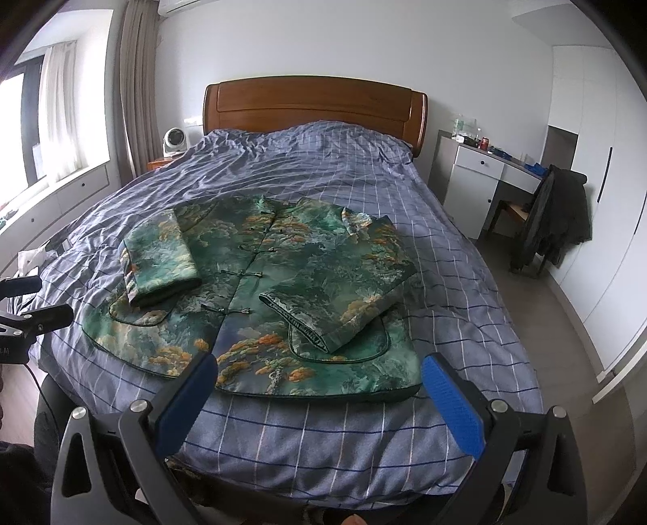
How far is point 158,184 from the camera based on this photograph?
34.72 inches

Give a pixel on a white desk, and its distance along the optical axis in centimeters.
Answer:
(485, 170), 134.9 centimeters

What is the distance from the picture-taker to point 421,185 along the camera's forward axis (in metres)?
1.120

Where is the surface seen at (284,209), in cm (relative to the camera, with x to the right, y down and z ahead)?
(-9.1, -19.5, 66.5)

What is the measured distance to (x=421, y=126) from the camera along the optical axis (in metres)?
1.528

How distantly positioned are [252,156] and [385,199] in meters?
0.883

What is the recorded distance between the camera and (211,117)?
1615 mm

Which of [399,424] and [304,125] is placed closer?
[399,424]

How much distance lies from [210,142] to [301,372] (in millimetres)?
1681

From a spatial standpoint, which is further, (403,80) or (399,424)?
(403,80)

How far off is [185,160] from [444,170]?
1776 mm

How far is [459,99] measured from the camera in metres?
1.384

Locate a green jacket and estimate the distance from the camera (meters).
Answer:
(263,291), 0.400 meters

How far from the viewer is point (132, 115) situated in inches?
55.87

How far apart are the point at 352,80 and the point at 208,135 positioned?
113.3cm

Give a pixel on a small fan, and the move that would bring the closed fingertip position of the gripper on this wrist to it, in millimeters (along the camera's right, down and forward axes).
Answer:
(174,139), offset (-1283, -1298, 1581)

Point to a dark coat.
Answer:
(554,218)

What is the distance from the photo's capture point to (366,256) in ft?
1.540

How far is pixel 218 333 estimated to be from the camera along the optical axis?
325 mm

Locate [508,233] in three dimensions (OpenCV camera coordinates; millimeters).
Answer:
(1897, -472, 1935)

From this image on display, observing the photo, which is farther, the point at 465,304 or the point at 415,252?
the point at 415,252

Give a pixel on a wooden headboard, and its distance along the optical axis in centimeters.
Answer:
(316, 105), 153.6 centimeters
